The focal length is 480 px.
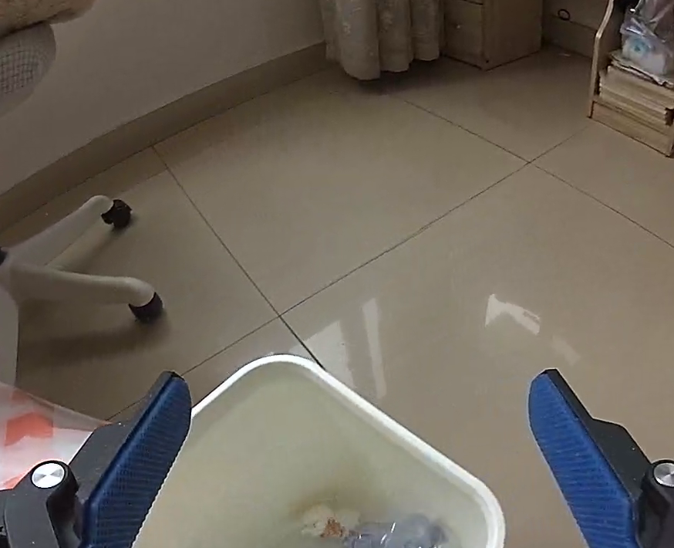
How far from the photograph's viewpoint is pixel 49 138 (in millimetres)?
1038

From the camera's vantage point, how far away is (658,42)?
29.39 inches

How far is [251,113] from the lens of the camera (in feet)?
4.036

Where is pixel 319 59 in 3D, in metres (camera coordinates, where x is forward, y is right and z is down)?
(1.328, -0.058, -0.643)

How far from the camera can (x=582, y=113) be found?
102.1 cm

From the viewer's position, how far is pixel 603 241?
72.9 centimetres

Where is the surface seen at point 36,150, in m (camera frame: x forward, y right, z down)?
(1.032, -0.789, -0.311)

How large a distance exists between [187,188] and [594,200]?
854mm

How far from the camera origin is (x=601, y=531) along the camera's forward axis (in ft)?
0.222

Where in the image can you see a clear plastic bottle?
(398, 547)

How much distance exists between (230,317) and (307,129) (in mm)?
569

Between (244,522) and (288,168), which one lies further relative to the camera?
(288,168)

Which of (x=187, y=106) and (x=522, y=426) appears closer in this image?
(x=522, y=426)

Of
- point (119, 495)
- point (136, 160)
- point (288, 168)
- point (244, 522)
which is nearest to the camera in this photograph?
point (119, 495)

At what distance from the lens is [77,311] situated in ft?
2.621

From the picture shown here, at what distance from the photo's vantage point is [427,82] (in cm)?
121.6

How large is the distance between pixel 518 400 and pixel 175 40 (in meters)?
1.142

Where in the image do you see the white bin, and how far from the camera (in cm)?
(425,475), 29.1 cm

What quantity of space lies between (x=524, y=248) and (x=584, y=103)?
595 millimetres
